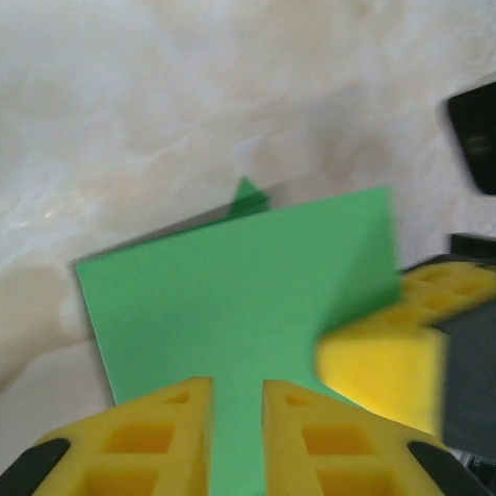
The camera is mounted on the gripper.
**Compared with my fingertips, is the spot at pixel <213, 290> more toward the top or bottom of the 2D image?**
top

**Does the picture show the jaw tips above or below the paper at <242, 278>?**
below

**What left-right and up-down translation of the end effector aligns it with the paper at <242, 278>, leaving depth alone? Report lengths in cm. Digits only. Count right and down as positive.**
(+0.1, -1.1)

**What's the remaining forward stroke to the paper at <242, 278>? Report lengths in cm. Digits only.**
3.6

